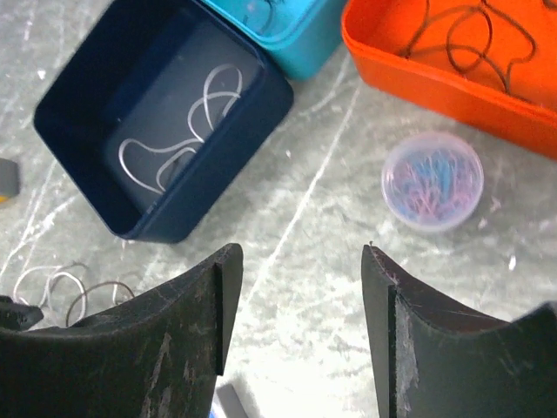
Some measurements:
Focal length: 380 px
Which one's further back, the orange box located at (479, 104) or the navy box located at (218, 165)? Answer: the navy box
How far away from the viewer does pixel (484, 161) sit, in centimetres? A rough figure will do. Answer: roughly 25 centimetres
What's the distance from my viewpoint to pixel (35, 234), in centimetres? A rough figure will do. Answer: roughly 44 centimetres
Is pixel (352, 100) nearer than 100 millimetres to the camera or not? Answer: no
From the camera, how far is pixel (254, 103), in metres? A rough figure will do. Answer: roughly 0.29 metres
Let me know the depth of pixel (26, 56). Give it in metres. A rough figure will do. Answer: roughly 0.50 metres
